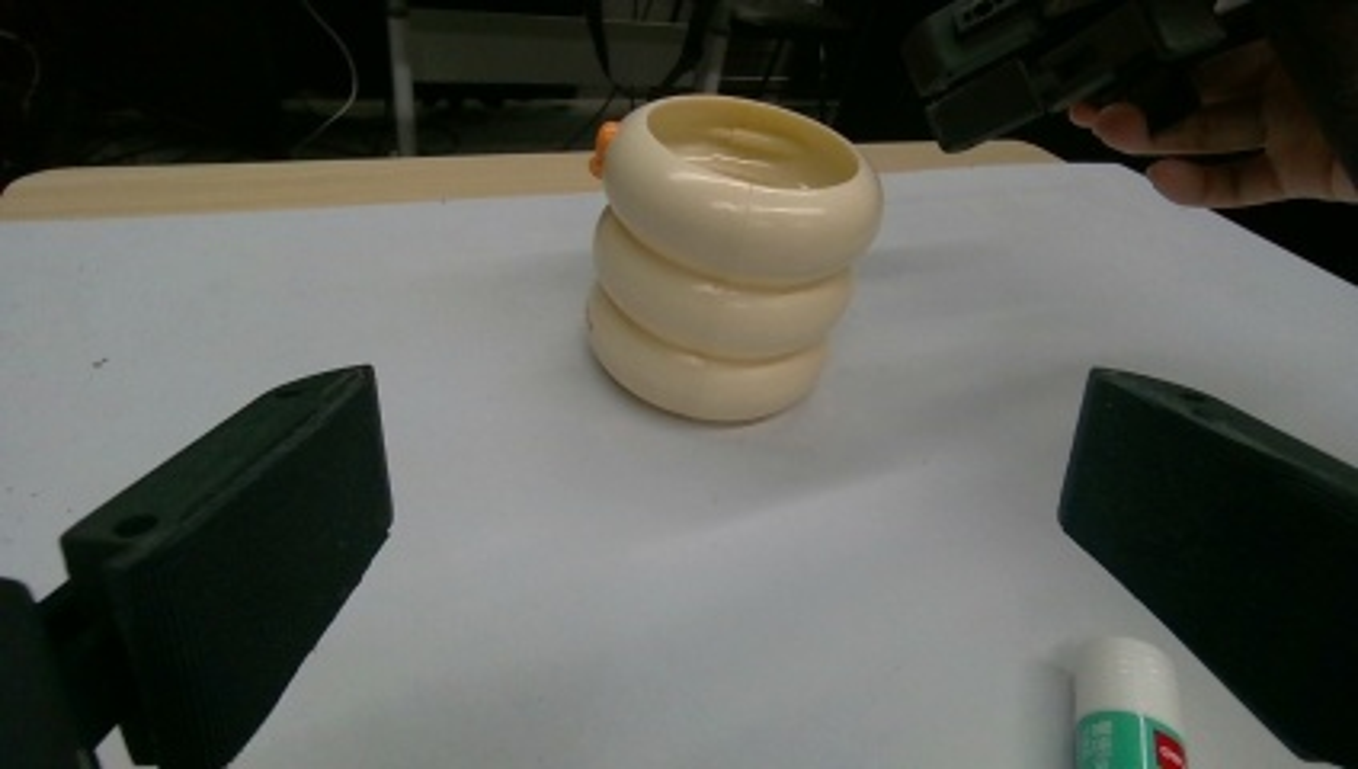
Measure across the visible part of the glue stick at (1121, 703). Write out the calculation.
True size ≈ 2.6 cm
Edge pixels: (1078, 705), (1177, 702)
Size in the image = sqrt((1177 - 1078)^2 + (705 - 702)^2) = 99 px
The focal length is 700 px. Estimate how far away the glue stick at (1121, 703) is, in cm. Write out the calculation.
Distance = focal length * true size / size in the image = 700 * 2.6 / 99 = 18.4 cm
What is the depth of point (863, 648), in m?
0.215
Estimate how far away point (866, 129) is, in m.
1.476
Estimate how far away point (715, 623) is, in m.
0.213
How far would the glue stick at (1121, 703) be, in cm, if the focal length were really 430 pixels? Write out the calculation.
Distance = focal length * true size / size in the image = 430 * 2.6 / 99 = 11.3 cm
